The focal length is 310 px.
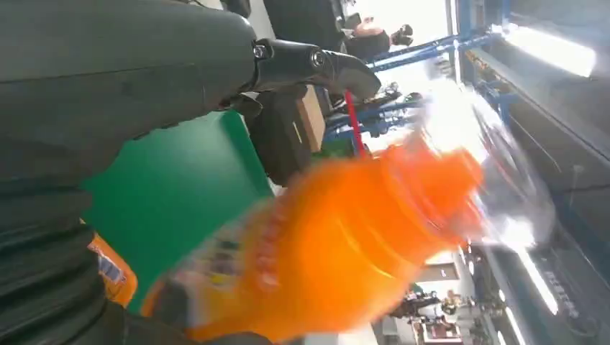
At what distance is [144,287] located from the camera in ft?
1.38

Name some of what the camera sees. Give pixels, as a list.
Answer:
- blurred bottle (346,245)

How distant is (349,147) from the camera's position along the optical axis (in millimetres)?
2371

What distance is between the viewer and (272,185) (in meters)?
0.89

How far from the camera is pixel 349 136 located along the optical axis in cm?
237.8
